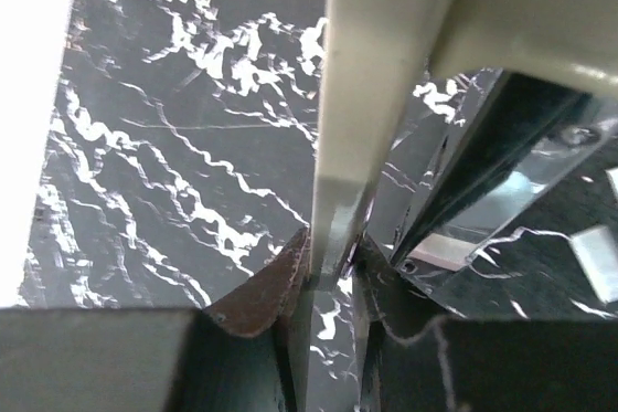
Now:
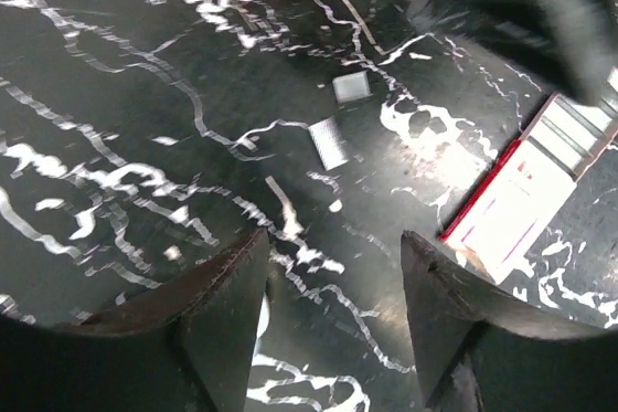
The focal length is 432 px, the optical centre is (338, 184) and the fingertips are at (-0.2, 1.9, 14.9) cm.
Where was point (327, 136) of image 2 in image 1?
[601, 253]
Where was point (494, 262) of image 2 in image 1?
out of view
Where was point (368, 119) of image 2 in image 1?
out of view
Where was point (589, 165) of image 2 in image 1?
out of view
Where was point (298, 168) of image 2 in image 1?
[557, 294]
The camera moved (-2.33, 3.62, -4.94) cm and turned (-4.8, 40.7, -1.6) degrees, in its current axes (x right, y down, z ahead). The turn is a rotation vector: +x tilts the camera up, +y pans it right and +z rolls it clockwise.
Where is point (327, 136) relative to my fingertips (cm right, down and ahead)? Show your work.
Match in image 1: (601, 253)
Lens distortion: small
Corrected for the turn = (601, 253) rotated by (4.8, -40.7, 1.6) degrees = (265, 210)
Disparity in y = 210 - 136 = 74 px
Pixels from centre = 210 - 184 = 26 px
Depth = (focal length * move down - pixels from centre * move ahead) / disparity = (432 * 3.62 - 26 * (-4.94)) / 74 = (1563.84 - (-128.44)) / 74 = 1692.28 / 74 = 22.9 cm
Right of the camera = (x - centre x) * depth / focal length = (327 - 338) * 22.9 / 432 = -0.6 cm
Down from the camera = (y - centre y) * depth / focal length = (136 - 184) * 22.9 / 432 = -2.5 cm
From the fingertips = (right, down, depth) - fingertips = (-0.6, -2.5, 22.9) - (-0.2, 1.9, 14.9) = (-0.4, -4.4, 8.0) cm
If I closed now, would that point be between the fingertips? no
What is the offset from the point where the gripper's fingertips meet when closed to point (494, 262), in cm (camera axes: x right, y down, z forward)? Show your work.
Match in image 1: out of view, so can't triangulate
Depth: about 22.9 cm
Right of the camera = (x - centre x) * depth / focal length = (494 - 338) * 22.9 / 432 = 8.3 cm
Down from the camera = (y - centre y) * depth / focal length = (262 - 184) * 22.9 / 432 = 4.1 cm
From the fingertips = (right, down, depth) - fingertips = (8.3, 4.1, 22.9) - (-0.2, 1.9, 14.9) = (8.5, 2.2, 8.0) cm
If I closed now, would that point be between the fingertips? no
